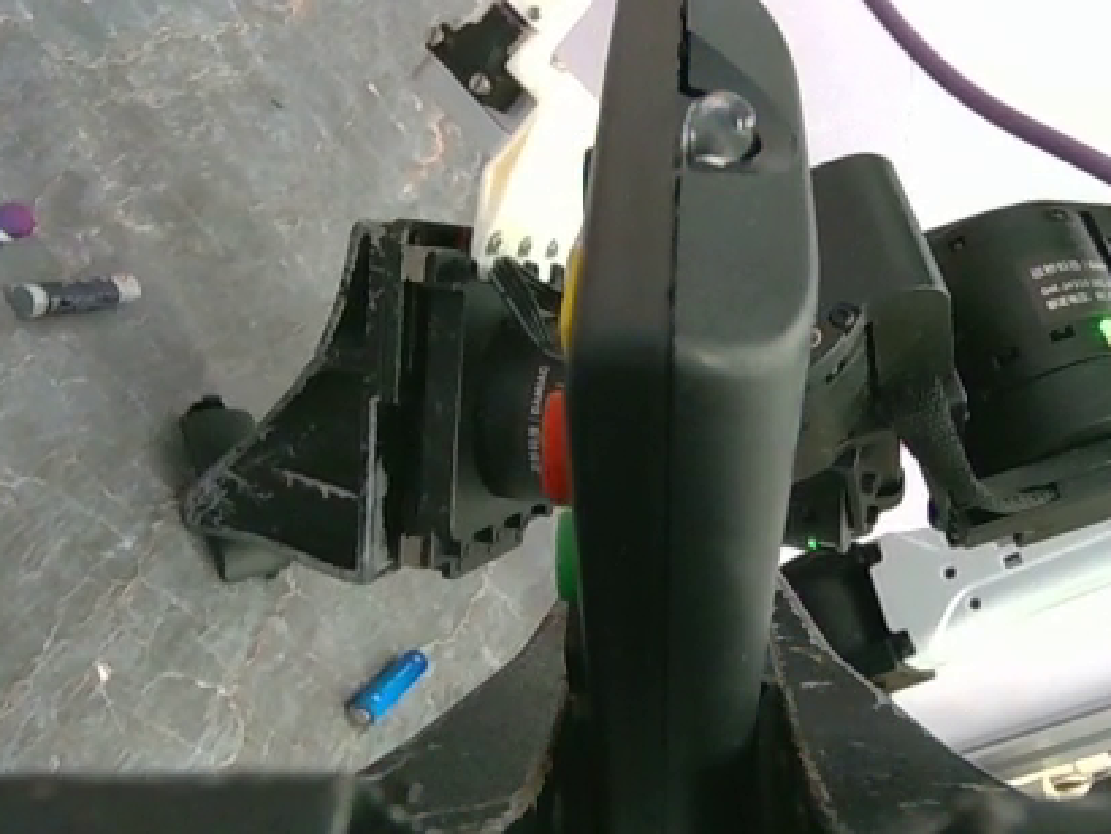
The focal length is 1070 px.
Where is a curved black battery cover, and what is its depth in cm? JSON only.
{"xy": [695, 307], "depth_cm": 5.9}
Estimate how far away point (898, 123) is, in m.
0.771
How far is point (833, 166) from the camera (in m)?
0.218
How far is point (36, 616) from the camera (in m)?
0.274
